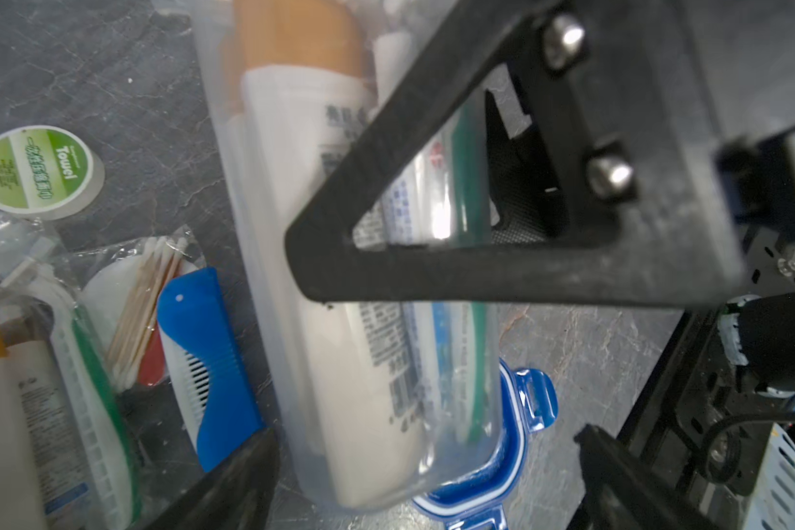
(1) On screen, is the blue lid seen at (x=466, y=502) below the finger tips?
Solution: yes
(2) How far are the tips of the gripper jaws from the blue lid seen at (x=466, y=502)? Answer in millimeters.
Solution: approx 95 mm
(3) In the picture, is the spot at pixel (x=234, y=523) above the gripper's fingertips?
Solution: no
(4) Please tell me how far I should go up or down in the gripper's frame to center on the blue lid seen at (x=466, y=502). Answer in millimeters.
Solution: 88 mm down
